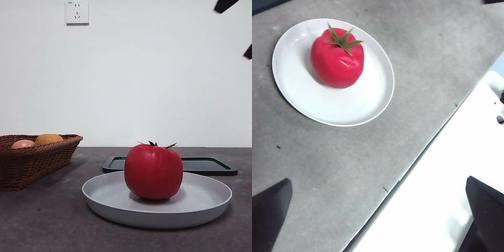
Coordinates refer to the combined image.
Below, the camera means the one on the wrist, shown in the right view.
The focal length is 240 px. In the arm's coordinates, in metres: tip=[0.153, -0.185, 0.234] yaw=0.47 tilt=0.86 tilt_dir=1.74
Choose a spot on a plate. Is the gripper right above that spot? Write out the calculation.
Plate: at (313, 100)
Where the gripper would land: (327, 218)
Offset right in the picture ≈ -0.037 m
Offset up in the picture ≈ 0.160 m
Picture right, in the arm's axes = (cos(yaw), sin(yaw)) = (cos(0.47), sin(0.47)) = (0.892, 0.453)
Picture up, in the arm's axes = (-sin(yaw), cos(yaw)) = (-0.453, 0.892)
Move = offset right × picture right + offset up × picture up = -0.037 × (0.892, 0.453) + 0.160 × (-0.453, 0.892) = (-0.105, 0.126) m
Goal = tip + move = (0.153, -0.185) + (-0.105, 0.126) = (0.048, -0.059) m
Distance to move = √((-0.105)² + 0.126²) = 0.164 m
Lined up (within 0.02 m)? 0.164 ≥ 0.02, so no
